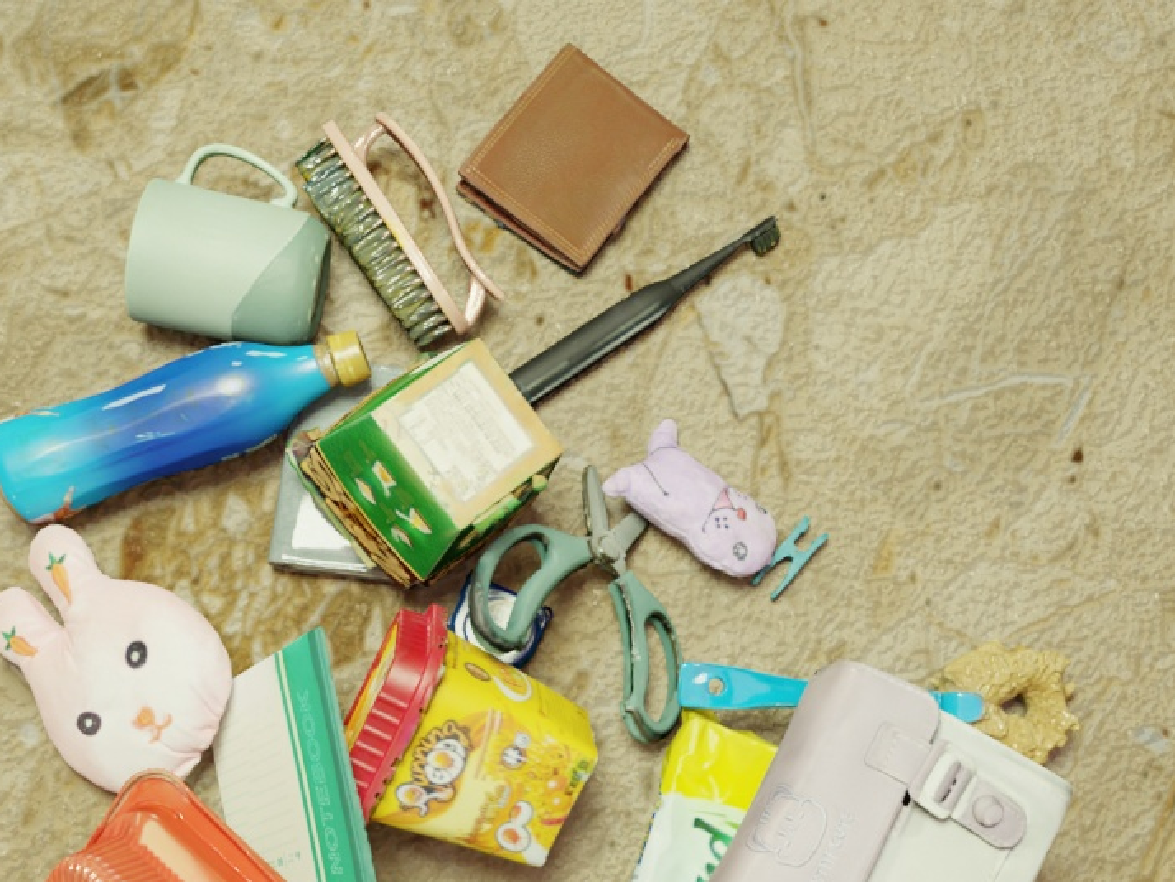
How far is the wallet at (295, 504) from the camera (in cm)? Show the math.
Endpoints: (378, 365), (363, 580)
Real size ≈ 12.9 cm
Size in the image = √((378 - 363)² + (580 - 365)²) = 216 px
Focal length ≈ 1510 px
Depth = focal length × real size / size in the image = 1510 × 12.9 / 216 = 90.2 cm
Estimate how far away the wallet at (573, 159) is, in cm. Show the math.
Endpoints: (628, 88), (512, 232)
Real size ≈ 11.7 cm
Size in the image = √((628 - 512)² + (232 - 88)²) = 185 px
Depth = focal length × real size / size in the image = 1510 × 11.7 / 185 = 95.5 cm
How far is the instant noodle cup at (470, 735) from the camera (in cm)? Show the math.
Endpoints: (359, 690), (576, 800)
Real size ≈ 13.4 cm
Size in the image = √((576 - 359)² + (800 - 690)²) = 243 px
Depth = focal length × real size / size in the image = 1510 × 13.4 / 243 = 83.3 cm
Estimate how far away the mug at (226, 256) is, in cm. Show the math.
Endpoints: (128, 243), (330, 243)
Real size ≈ 12.0 cm
Size in the image = 330 - 128 = 202 px
Depth = focal length × real size / size in the image = 1510 × 12.0 / 202 = 89.7 cm
